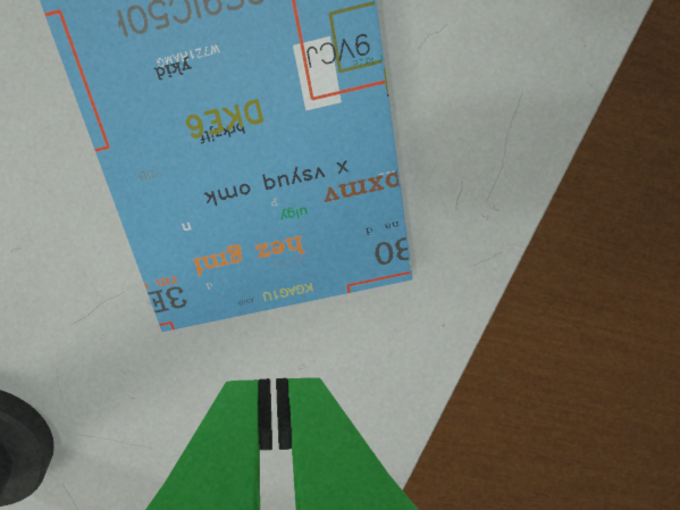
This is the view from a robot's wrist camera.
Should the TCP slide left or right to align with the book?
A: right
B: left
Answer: B
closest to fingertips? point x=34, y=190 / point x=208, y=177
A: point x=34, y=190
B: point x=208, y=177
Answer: B
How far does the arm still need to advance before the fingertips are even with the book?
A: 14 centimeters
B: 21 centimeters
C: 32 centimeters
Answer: B
